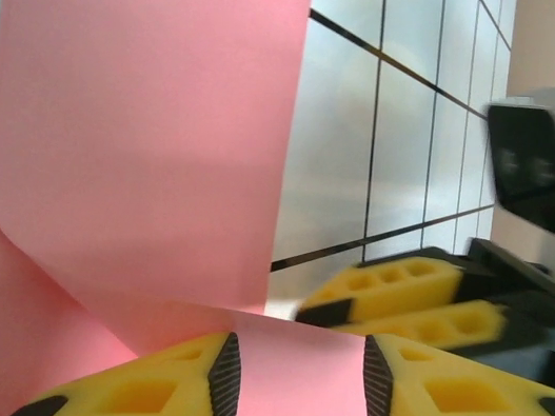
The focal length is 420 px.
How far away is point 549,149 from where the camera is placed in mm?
122

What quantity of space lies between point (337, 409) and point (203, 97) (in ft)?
0.33

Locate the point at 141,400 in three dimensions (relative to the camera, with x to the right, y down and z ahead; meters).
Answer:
(-0.023, 0.033, 0.073)

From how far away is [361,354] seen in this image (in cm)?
11.5

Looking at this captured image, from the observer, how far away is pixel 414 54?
0.26 meters

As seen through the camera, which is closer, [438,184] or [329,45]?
[329,45]

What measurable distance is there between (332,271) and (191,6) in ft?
0.43

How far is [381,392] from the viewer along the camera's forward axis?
77 mm

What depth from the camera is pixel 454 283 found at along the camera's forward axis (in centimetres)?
14.6

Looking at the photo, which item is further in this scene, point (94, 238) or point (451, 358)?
point (94, 238)

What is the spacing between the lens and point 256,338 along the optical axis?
10.4 centimetres

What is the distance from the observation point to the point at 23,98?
87mm

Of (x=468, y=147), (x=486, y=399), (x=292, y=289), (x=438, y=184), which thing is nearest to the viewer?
(x=486, y=399)

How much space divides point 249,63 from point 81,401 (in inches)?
4.30

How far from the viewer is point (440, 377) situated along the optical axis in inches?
2.72

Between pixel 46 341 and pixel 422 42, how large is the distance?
26.2 cm

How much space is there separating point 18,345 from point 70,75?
0.06 meters

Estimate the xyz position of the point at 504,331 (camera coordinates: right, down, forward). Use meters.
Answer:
(0.063, 0.034, 0.113)

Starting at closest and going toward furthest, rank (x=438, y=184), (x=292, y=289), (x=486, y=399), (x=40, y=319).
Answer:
(x=486, y=399)
(x=40, y=319)
(x=292, y=289)
(x=438, y=184)

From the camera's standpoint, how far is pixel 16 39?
85 millimetres

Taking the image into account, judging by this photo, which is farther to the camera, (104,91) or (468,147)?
(468,147)

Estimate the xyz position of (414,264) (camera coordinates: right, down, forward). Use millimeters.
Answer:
(53, 22, 159)
